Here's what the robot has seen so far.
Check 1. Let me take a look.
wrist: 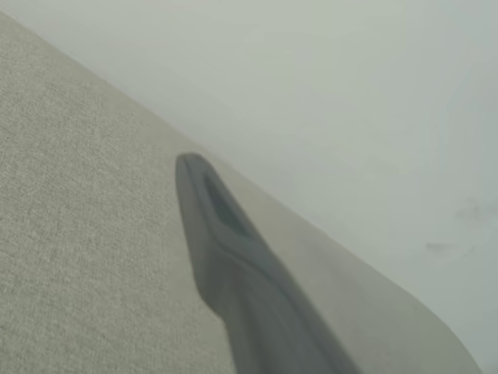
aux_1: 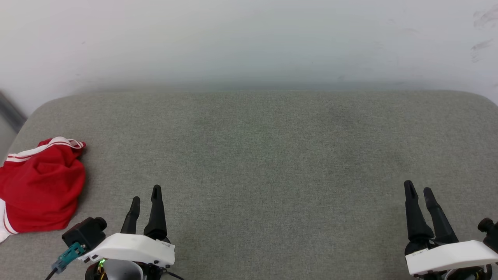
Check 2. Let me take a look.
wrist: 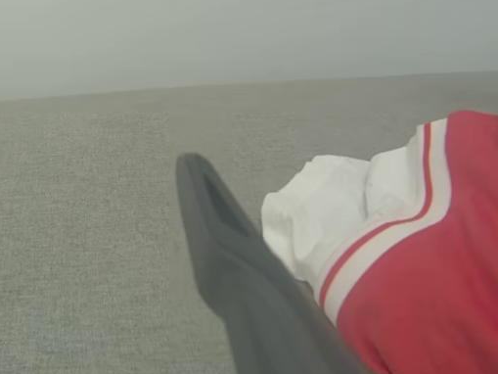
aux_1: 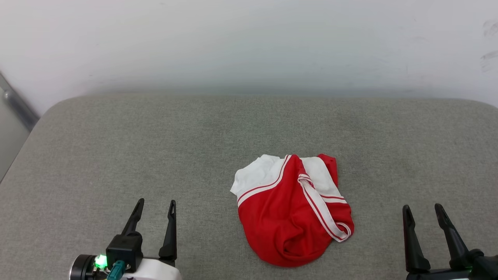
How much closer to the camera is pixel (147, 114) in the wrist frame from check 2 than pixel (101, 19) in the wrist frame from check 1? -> 16.0 centimeters
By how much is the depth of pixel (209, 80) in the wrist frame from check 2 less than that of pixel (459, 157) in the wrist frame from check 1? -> 14.0 centimeters
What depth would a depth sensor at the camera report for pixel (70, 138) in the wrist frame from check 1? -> 33.1 centimeters
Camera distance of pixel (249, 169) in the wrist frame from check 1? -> 78.2 centimeters
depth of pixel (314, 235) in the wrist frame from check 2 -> 28.8 centimeters
